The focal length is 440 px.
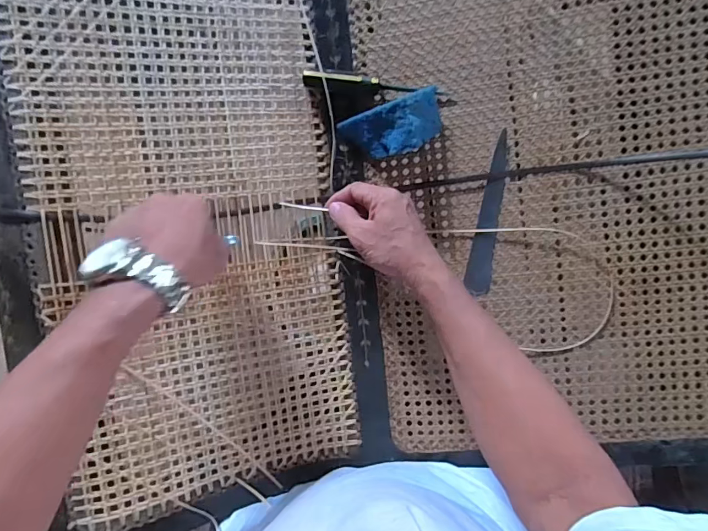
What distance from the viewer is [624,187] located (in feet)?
1.553

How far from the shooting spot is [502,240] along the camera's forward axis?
0.498 meters

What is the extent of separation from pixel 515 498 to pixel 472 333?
0.135m

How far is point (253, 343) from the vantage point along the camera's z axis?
51.0 cm

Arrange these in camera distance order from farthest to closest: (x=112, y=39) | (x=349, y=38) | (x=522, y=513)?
(x=349, y=38) > (x=112, y=39) > (x=522, y=513)

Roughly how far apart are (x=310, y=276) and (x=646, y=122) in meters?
0.407

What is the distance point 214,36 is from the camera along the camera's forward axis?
0.486 metres

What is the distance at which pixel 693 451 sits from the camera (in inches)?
18.74

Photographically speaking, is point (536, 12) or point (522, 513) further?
point (536, 12)

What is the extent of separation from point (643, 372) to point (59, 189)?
0.641 meters

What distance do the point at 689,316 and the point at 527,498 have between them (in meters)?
0.293

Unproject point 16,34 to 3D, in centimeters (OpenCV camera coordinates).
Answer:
(-31.4, -21.5, 42.7)

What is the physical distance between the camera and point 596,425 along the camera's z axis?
0.495 metres

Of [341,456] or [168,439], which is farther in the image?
[341,456]

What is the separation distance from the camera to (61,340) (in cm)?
29.7

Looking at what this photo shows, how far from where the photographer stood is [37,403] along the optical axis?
27.9 centimetres

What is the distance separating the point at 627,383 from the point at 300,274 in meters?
0.392

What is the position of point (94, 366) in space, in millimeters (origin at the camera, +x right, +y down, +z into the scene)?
(-172, 68, 302)

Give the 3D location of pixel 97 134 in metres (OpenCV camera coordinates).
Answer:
(-0.254, -0.130, 0.452)

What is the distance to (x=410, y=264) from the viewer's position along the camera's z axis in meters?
0.422

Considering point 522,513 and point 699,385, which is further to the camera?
point 699,385

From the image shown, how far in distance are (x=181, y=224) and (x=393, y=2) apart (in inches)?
13.62

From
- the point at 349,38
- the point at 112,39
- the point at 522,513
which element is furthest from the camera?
the point at 349,38
